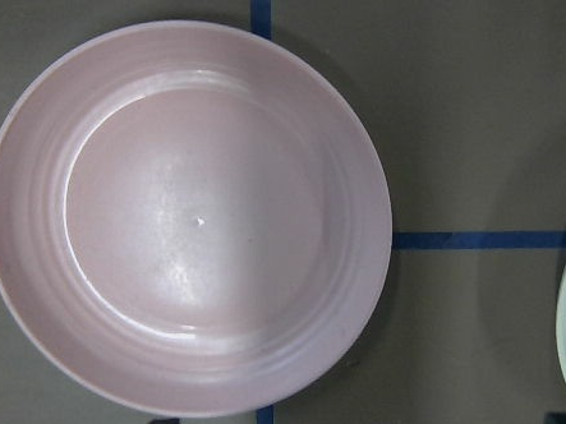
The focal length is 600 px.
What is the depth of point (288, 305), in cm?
34.2
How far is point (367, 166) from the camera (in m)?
0.312
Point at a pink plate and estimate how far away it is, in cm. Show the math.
Location: (188, 213)
Edge pixels: (187, 22), (187, 415)
Apparent span = 415 - 22 = 393 px
True span ≈ 21.0 cm
Depth = focal length * true span / apparent span = 600 * 21.0 / 393 = 32.1 cm
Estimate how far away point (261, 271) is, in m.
0.336
